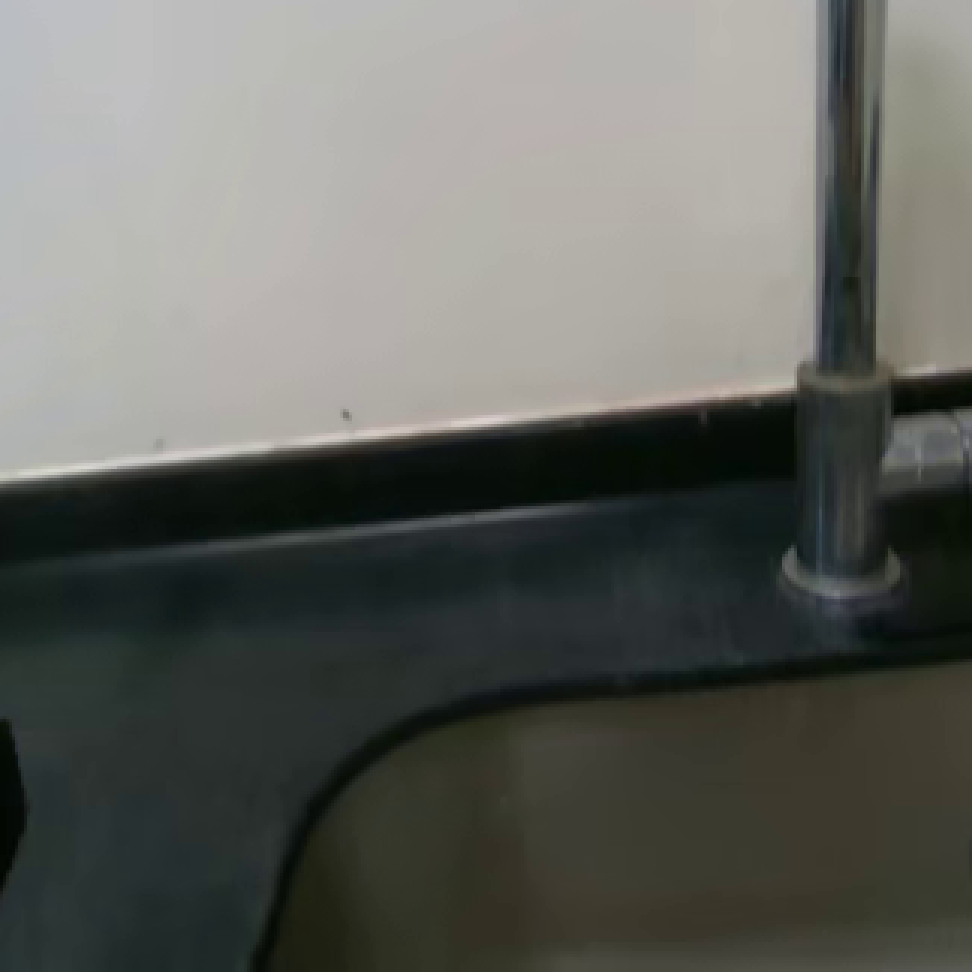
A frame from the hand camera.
The Euclidean distance from the gripper fingertips to the faucet is 34.3 cm.
